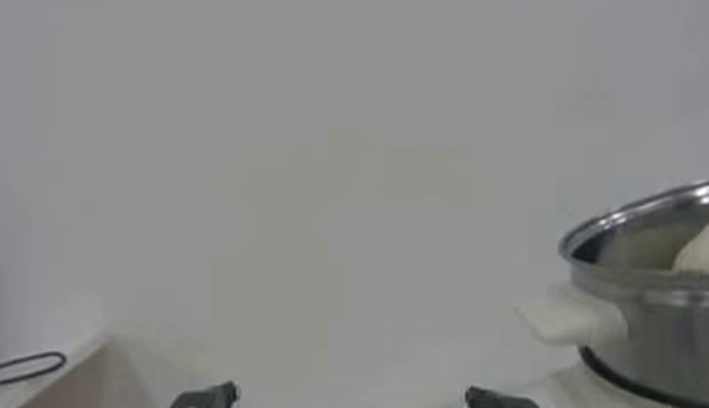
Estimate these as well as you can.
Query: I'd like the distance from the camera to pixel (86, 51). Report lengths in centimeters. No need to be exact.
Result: 72 centimeters
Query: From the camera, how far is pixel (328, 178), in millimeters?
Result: 719 millimeters
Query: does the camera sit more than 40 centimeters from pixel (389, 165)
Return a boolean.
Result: true
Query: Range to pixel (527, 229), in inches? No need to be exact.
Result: 28 inches
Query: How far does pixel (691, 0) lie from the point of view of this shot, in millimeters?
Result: 706 millimeters
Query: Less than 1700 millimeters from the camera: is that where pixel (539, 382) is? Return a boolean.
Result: true
